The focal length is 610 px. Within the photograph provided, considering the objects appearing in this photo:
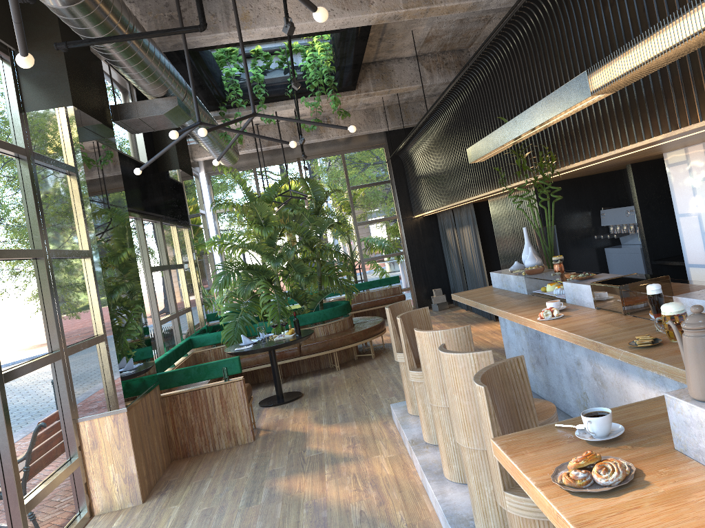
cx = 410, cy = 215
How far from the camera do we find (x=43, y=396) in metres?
4.52

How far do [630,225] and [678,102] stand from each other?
3.48 meters

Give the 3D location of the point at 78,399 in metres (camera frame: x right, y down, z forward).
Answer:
(-2.64, 1.47, 4.87)

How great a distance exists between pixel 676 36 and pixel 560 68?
2.59 metres

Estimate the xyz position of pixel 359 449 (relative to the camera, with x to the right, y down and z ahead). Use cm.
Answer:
(-43, 200, 522)

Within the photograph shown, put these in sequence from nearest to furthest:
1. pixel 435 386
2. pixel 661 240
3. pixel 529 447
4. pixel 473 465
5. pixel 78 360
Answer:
pixel 529 447
pixel 473 465
pixel 435 386
pixel 78 360
pixel 661 240

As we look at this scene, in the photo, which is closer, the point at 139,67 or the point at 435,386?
the point at 435,386

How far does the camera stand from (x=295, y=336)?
24.5ft

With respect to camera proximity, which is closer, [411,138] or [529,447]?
[529,447]

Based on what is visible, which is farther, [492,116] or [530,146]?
[492,116]

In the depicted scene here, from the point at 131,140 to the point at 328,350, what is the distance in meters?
3.86

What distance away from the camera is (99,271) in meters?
4.95

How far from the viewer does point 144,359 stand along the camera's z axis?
566cm

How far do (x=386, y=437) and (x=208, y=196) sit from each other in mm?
8780

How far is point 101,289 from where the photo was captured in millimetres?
4945

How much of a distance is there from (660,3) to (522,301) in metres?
2.33

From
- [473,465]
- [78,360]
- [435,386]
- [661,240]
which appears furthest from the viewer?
[661,240]

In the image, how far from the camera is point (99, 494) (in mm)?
4855

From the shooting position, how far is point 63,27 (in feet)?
16.8

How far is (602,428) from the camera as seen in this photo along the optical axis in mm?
1767

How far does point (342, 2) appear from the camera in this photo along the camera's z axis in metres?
6.12

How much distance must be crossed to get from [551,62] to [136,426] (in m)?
4.66

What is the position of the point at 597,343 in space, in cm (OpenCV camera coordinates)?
(92, 63, 299)
